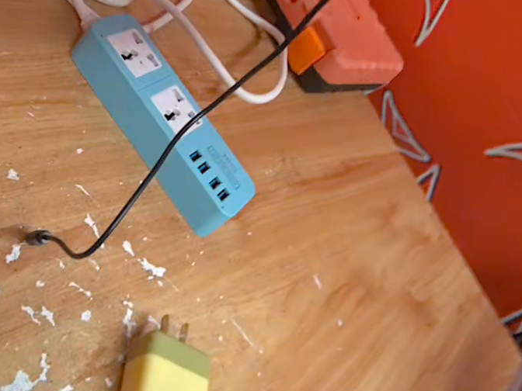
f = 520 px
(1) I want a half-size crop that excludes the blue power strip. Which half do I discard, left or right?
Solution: Left.
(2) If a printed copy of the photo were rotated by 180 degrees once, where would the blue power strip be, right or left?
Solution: Right.
